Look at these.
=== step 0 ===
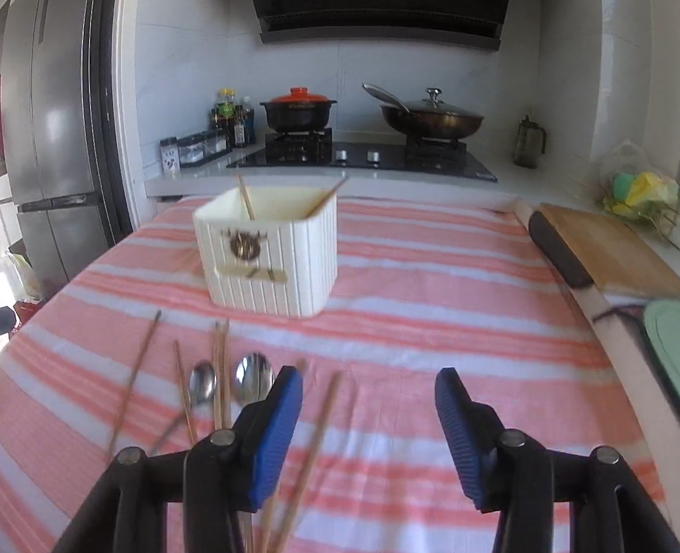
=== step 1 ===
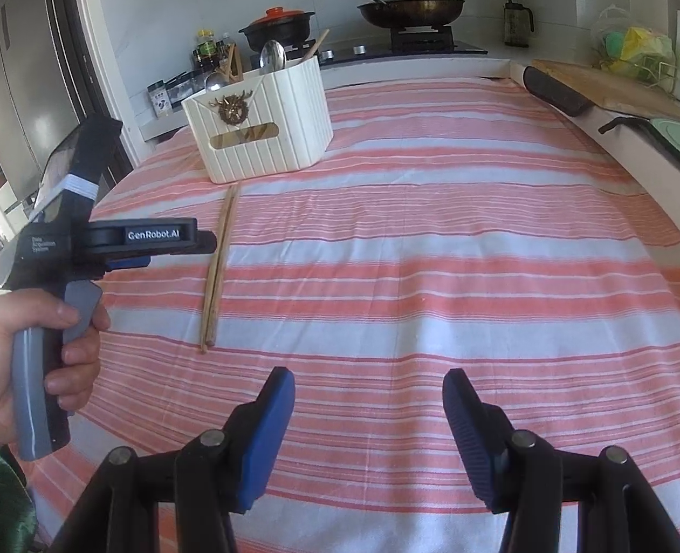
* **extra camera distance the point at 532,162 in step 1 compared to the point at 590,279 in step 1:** 0.12 meters
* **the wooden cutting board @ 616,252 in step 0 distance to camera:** 0.39 meters
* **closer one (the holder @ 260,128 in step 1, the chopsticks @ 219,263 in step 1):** the chopsticks
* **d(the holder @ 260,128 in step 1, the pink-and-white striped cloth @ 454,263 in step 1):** 0.27 meters
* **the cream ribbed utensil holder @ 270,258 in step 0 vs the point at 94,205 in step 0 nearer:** the cream ribbed utensil holder @ 270,258 in step 0
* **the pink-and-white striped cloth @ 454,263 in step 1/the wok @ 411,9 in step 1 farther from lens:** the wok
